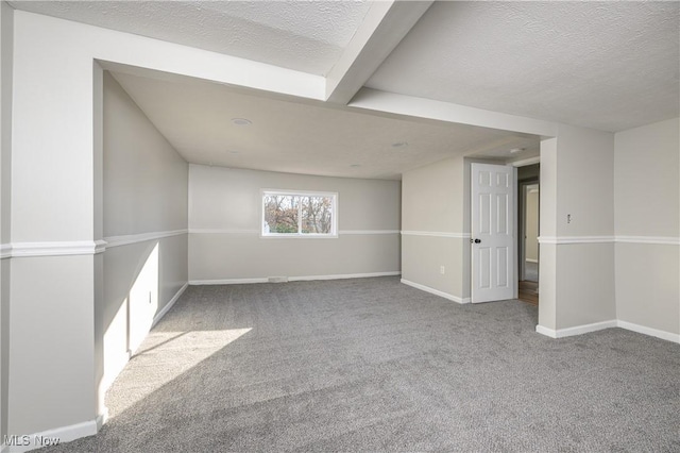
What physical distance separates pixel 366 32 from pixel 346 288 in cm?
410

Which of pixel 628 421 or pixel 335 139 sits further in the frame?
pixel 335 139

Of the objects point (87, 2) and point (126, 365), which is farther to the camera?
point (126, 365)

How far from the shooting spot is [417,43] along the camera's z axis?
5.11 feet

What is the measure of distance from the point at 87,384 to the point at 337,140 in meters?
2.95

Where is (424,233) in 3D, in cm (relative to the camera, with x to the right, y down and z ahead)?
(149, 12, 495)

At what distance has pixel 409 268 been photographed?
17.4ft

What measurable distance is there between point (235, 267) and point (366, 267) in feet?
8.79

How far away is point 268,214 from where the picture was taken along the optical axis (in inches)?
217

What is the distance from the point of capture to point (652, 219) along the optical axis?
283cm

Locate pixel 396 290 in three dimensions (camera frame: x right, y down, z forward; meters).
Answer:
(0.97, 1.09, 4.78)

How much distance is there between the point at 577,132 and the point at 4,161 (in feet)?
14.3

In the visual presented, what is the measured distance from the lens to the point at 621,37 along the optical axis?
1.50m

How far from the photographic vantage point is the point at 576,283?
9.63 ft

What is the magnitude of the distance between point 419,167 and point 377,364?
366 cm

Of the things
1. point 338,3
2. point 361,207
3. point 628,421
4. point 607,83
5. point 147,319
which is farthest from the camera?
point 361,207

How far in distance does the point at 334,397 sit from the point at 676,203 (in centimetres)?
359

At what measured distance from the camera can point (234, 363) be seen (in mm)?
2264

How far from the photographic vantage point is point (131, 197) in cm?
231

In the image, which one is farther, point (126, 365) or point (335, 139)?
point (335, 139)

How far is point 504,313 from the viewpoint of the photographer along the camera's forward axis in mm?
3600

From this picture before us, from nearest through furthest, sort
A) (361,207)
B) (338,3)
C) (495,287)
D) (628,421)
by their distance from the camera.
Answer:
(338,3), (628,421), (495,287), (361,207)

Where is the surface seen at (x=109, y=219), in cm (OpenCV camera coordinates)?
(-158, -5, 194)
